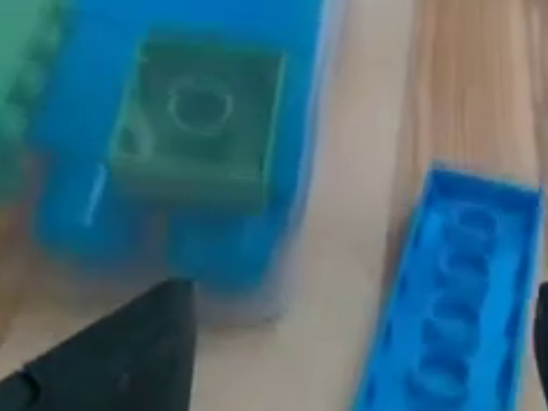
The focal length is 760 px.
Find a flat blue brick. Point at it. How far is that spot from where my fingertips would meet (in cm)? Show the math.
Where the fingertips would meet: at (370, 310), depth: about 10.9 cm
Flat blue brick: at (440, 340), depth: about 17.1 cm
Forward = object depth - fingertip depth = 17.1 - 10.9 = 6.2 cm
Right of the fingertips: about 2.2 cm
Down from the fingertips: about 1.7 cm
Straight-line distance = sqrt(forward^2 + right^2 + down^2) = sqrt(6.2^2 + 2.2^2 + 1.7^2) = 6.8 cm
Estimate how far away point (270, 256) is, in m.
0.177
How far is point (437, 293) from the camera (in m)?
0.180
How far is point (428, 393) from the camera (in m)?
0.159
